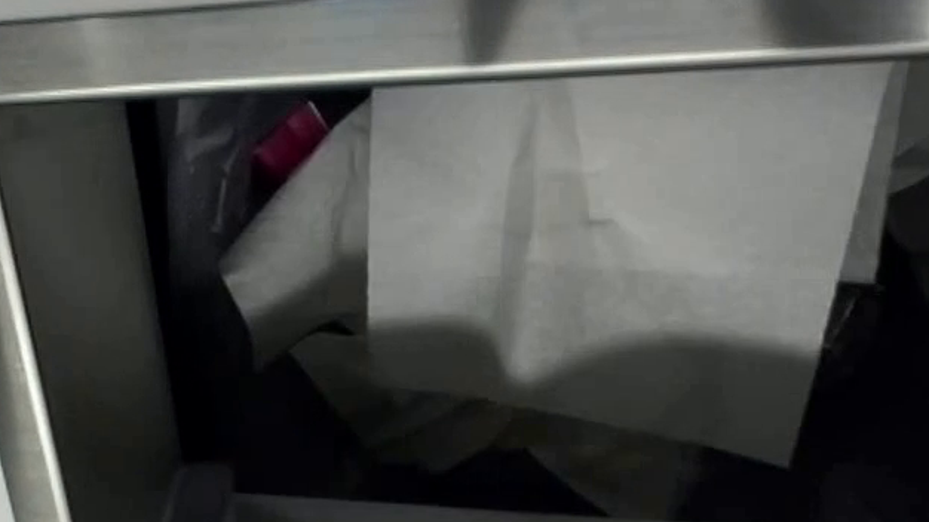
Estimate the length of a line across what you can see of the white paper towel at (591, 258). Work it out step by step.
True span ~ 14.7 cm
Opposite edges: (369, 254), (844, 264)
Span in the image = sqrt((844 - 369)**2 + (264 - 254)**2) = 475 px
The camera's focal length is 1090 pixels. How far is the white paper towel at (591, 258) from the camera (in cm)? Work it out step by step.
Depth = focal length * true span / span in the image = 1090 * 14.7 / 475 = 33.7 cm
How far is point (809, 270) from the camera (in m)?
0.33
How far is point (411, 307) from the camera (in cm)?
37.3
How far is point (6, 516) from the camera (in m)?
0.33
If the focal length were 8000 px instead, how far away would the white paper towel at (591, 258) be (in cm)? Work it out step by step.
Depth = focal length * true span / span in the image = 8000 * 14.7 / 475 = 247.6 cm
